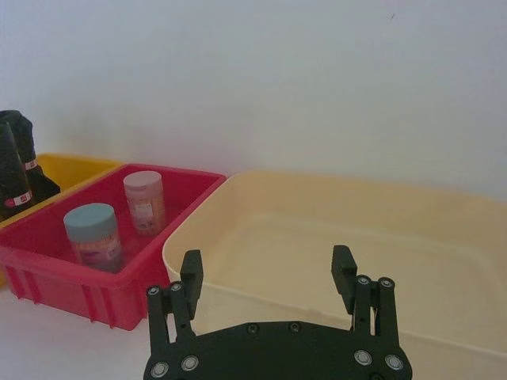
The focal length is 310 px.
Operator: Between the pink-lidded jar at <143, 186> and the blue-lidded jar at <90, 223>, which is nearer the lens?
(A) the pink-lidded jar
(B) the blue-lidded jar
Robot: B
Operator: How broad is the pink-lidded jar at <143, 186>?
(A) 16 centimeters
(B) 4 centimeters
(C) 8 centimeters
(D) 29 centimeters
Robot: B
Operator: If you measured the pink-lidded jar at <143, 186> with a tape, what would you get along its longest side?
(A) 5 centimeters
(B) 9 centimeters
Robot: B
Operator: If you stretched a string from the blue-lidded jar at <90, 223> straight to the pink-lidded jar at <143, 186>, how long would it be?
(A) 10 centimeters
(B) 20 centimeters
Robot: A
